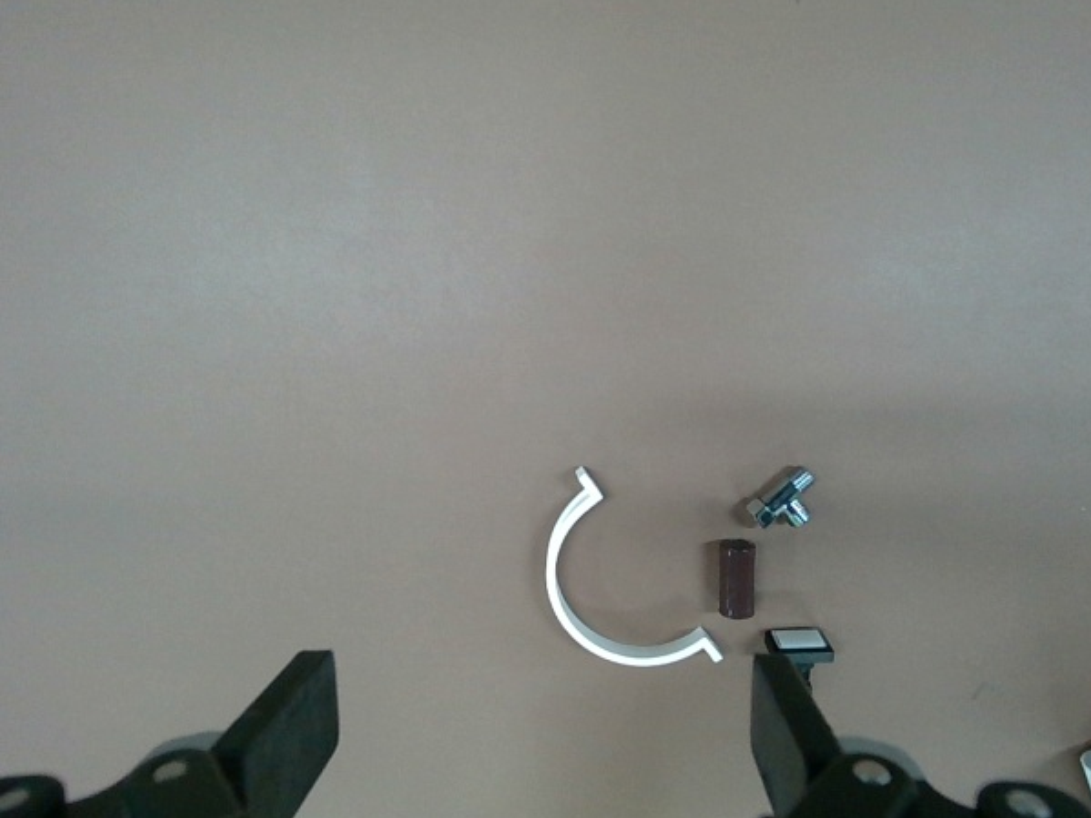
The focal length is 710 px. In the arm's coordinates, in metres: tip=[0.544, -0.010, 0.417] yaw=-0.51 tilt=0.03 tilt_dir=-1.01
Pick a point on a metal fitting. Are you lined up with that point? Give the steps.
Metal fitting: at (778, 501)
Going straight down, the gripper lands at: (561, 449)
Gap right in the image ≈ 0.175 m
Gap up in the image ≈ -0.045 m
Image right, in the arm's axes = (cos(yaw), sin(yaw)) = (cos(-0.51), sin(-0.51)) = (0.873, -0.488)
Image up, in the arm's axes = (-sin(yaw), cos(yaw)) = (0.488, 0.873)
Move = gap right × image right + gap up × image up = 0.175 × (0.873, -0.488) + (-0.045) × (0.488, 0.873) = (0.131, -0.125) m
New position = tip + move = (0.544, -0.010) + (0.131, -0.125) = (0.675, -0.135) m
Distance to move = √(0.131² + (-0.125)²) = 0.181 m
Lined up (within 0.02 m)? 0.181 ≥ 0.02, so no
